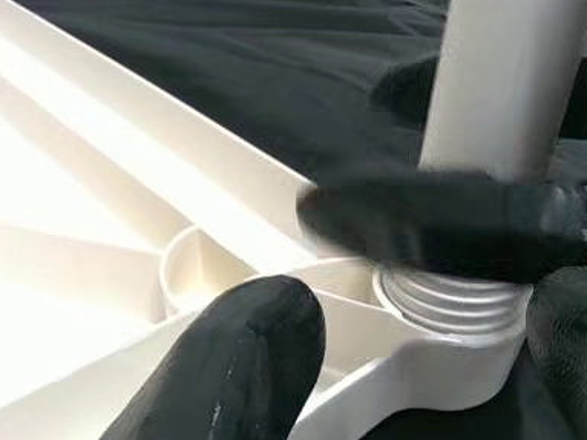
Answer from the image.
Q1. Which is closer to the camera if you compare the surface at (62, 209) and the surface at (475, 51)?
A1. surface at (475, 51)

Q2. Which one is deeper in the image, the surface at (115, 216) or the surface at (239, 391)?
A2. surface at (115, 216)

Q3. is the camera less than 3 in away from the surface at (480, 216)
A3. No.

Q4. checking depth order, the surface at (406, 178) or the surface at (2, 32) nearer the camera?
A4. surface at (406, 178)

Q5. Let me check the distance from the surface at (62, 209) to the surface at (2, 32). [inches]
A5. 7.1

